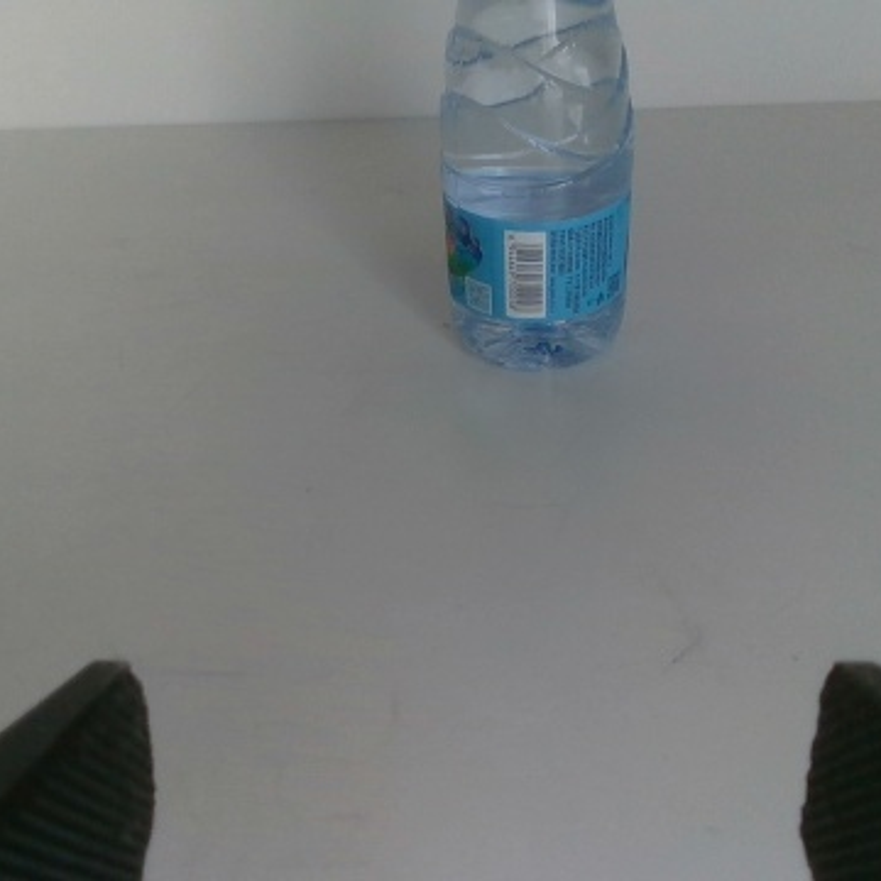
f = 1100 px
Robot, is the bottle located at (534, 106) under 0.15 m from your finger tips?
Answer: no
